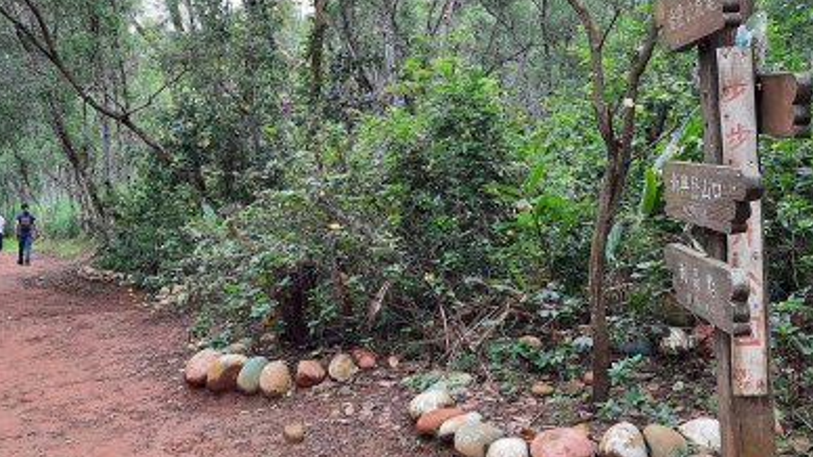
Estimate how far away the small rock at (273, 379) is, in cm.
554.7
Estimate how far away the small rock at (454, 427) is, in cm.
428.5
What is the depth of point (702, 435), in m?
3.857
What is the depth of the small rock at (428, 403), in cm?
461.7
